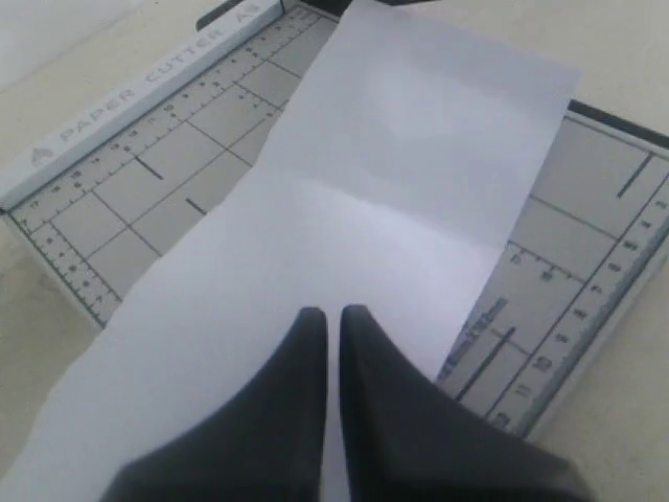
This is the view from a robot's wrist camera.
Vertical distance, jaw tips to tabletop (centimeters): 7.1
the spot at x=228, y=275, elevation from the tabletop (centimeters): 3.8
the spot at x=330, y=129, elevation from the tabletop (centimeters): 4.0
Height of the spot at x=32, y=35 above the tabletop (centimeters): 1.8
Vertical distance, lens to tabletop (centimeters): 18.5
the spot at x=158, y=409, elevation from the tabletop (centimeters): 3.8
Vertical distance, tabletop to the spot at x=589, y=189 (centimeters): 3.7
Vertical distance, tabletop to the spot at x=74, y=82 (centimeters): 0.0
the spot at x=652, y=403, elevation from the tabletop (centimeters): 0.0
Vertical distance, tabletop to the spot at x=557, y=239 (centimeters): 3.7
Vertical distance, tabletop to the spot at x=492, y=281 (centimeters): 3.7
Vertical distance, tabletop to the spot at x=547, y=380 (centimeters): 3.7
